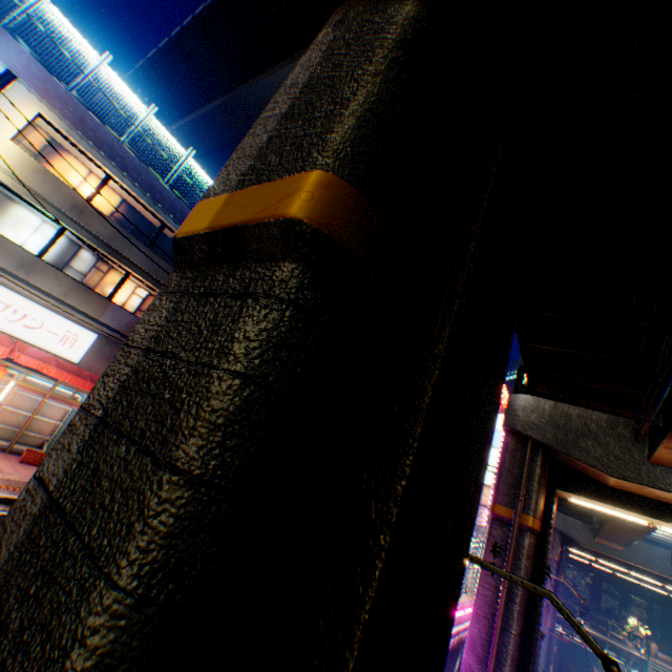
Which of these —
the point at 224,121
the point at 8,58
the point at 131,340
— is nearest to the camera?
the point at 131,340

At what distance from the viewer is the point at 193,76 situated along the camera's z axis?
84.2 ft

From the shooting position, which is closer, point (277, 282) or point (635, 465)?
point (277, 282)

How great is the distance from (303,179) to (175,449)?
1.39 m

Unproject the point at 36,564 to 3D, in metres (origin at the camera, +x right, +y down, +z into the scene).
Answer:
(-1.24, 0.94, 1.39)

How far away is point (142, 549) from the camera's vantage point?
3.83 feet

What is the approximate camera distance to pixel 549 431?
39.8ft

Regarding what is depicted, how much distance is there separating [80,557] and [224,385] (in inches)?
32.3

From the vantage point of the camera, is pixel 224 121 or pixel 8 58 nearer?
pixel 8 58

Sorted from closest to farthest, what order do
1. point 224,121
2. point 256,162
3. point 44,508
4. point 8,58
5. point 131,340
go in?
point 44,508, point 131,340, point 256,162, point 8,58, point 224,121

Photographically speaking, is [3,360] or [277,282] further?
[3,360]

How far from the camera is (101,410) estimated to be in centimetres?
178

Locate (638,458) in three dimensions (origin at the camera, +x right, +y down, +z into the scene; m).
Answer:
(9.53, 3.85, 10.57)

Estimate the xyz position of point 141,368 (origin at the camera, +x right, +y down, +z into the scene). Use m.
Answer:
(-1.04, 0.17, 1.80)

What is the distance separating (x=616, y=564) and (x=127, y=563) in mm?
47054

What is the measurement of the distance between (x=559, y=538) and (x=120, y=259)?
4550cm

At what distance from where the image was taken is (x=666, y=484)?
393 inches

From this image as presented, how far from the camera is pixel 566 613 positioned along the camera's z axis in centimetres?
380

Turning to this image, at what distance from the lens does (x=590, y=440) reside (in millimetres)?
11398

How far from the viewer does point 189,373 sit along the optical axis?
155 cm

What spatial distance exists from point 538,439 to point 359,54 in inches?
529

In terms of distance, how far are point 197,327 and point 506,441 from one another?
14184mm

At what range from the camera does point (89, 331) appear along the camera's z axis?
47.3 ft
